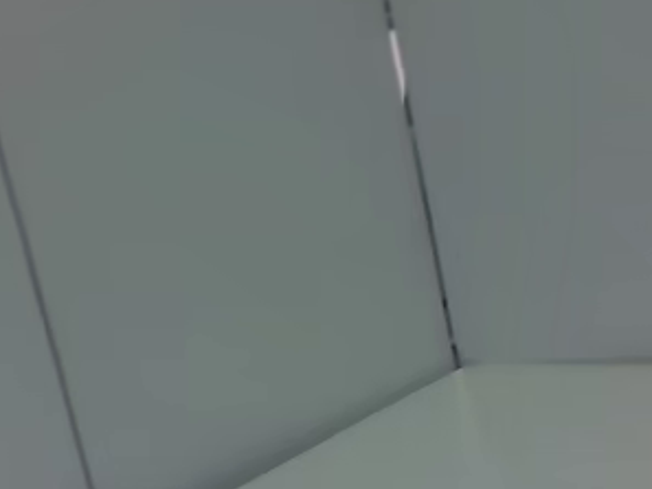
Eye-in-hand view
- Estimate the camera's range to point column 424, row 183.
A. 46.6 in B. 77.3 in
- A. 46.6 in
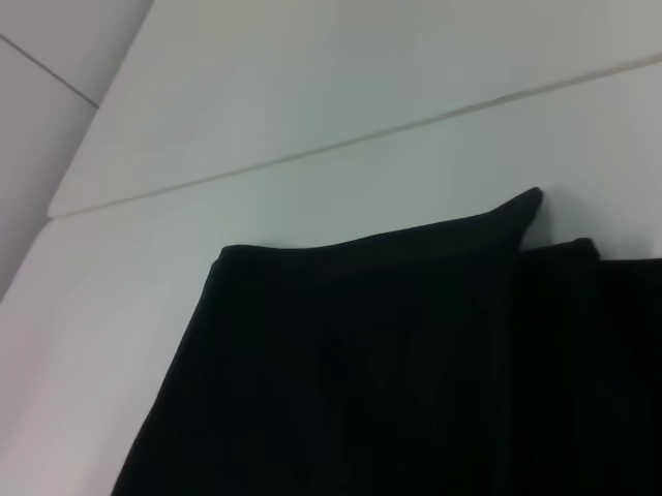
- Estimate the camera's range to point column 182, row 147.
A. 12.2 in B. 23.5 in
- B. 23.5 in
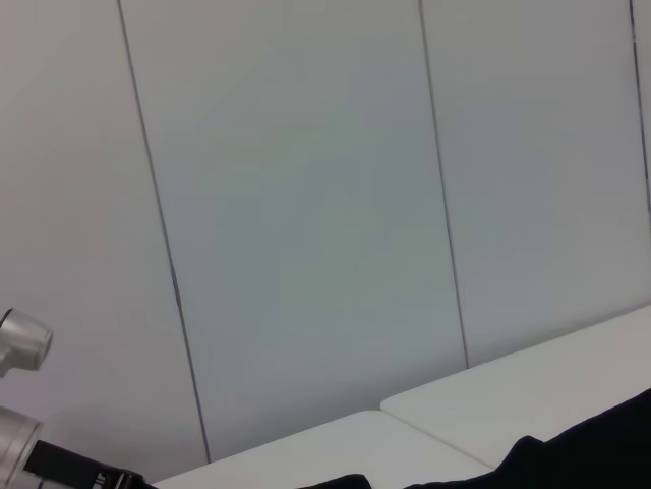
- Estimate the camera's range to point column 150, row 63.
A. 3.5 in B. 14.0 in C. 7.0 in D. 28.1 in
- D. 28.1 in
